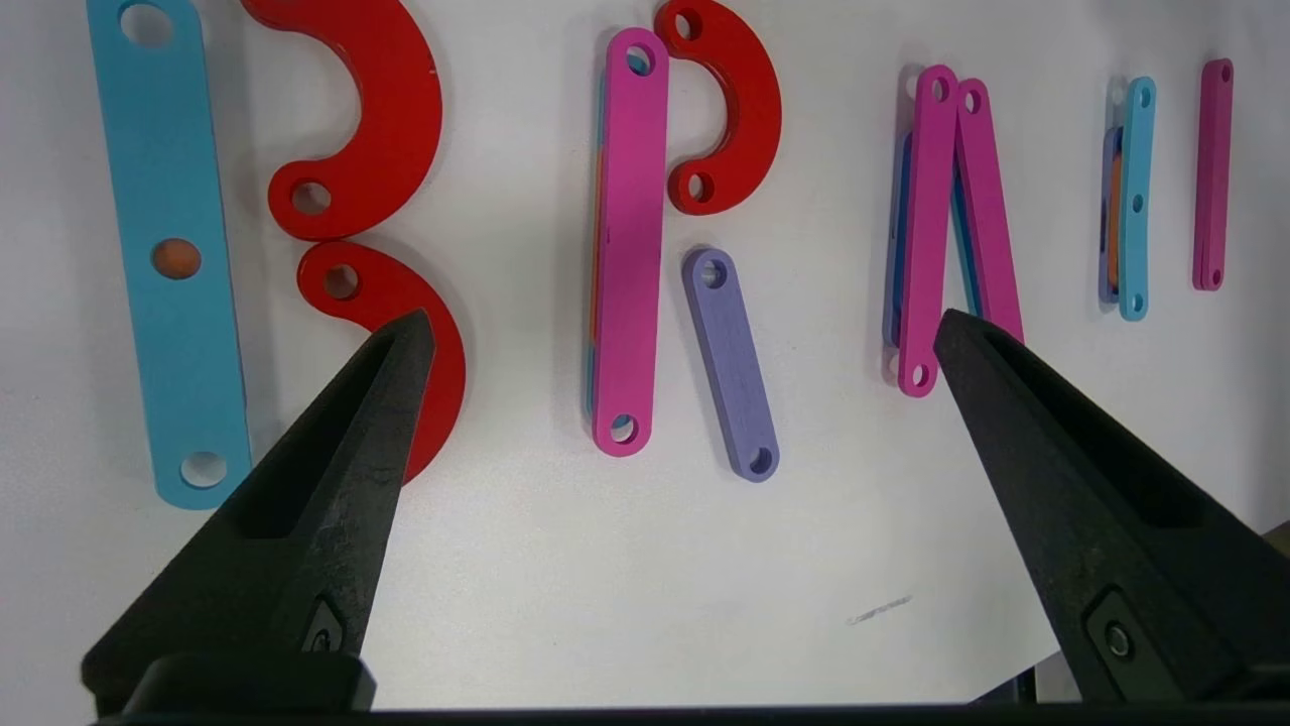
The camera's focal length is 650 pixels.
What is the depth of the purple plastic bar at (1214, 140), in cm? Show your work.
Actual size ≈ 12.7 cm
Opposite edges: (1207, 290), (1218, 59)
Size in pixels = √((1218 - 1207)² + (290 - 59)²) = 231 px
Distance = focal length × actual size / size in pixels = 650 × 12.7 / 231 = 35.7 cm
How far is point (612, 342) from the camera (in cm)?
20.3
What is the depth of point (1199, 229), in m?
0.370
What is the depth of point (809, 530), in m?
0.263
